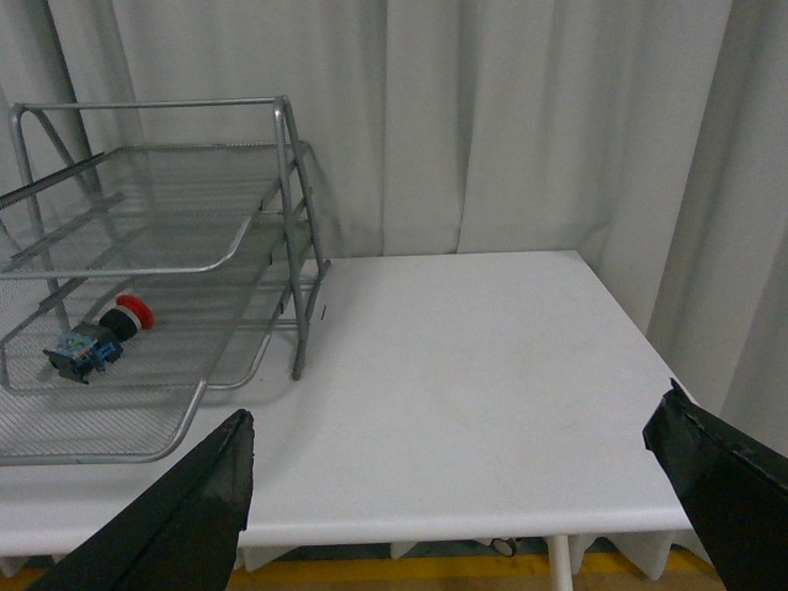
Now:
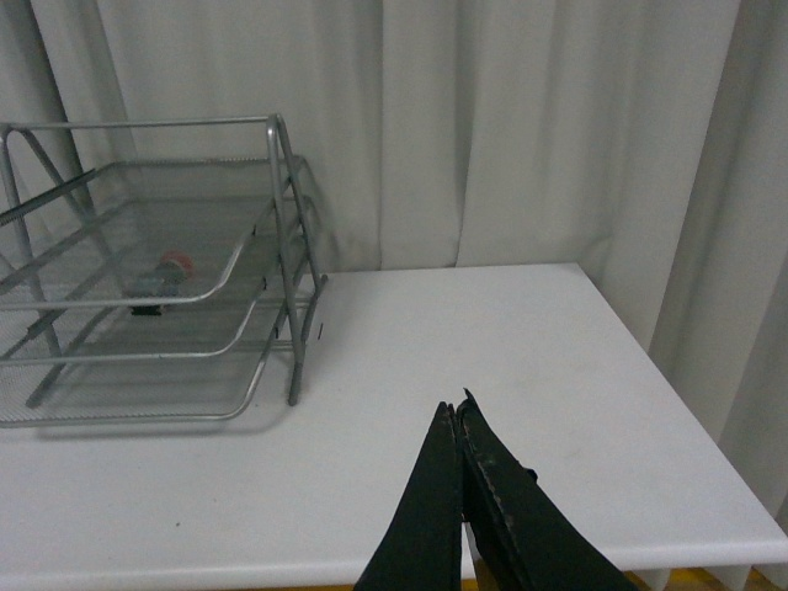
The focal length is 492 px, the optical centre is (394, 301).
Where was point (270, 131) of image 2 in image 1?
[276, 112]
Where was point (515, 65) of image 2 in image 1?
[515, 53]
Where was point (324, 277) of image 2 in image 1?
[327, 262]
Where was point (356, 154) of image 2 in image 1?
[359, 140]
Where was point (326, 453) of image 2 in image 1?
[330, 423]
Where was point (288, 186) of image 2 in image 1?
[294, 169]
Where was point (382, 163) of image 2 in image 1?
[385, 148]
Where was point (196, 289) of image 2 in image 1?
[204, 261]
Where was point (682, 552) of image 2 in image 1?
[674, 514]
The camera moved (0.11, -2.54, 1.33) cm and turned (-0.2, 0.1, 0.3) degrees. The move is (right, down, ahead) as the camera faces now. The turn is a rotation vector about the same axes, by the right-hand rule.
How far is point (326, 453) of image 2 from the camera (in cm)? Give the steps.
Same point in image 1: (330, 423)
Lens distortion: small
Corrected for the turn = (330, 423) rotated by (0.2, -0.1, -0.3) degrees = (330, 422)
Disparity in y = 422 - 453 = -31 px
Pixels from centre = 422 - 301 = 121 px
Depth = (focal length * move down - pixels from centre * move ahead) / disparity = (492 * (-2.54) - 121 * 1.33) / (-31) = (-1249.68 - 160.93) / (-31) = -1410.61 / (-31) = 45.5 cm
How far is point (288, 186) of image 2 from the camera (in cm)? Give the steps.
Same point in image 1: (294, 169)
Lens distortion: small
Corrected for the turn = (294, 169) rotated by (0.2, -0.1, -0.3) degrees = (292, 168)
Disparity in y = 168 - 186 = -18 px
Pixels from centre = 168 - 301 = -133 px
Depth = (focal length * move down - pixels from centre * move ahead) / disparity = (492 * (-2.54) - (-133) * 1.33) / (-18) = (-1249.68 - (-176.89)) / (-18) = -1072.79 / (-18) = 59.6 cm
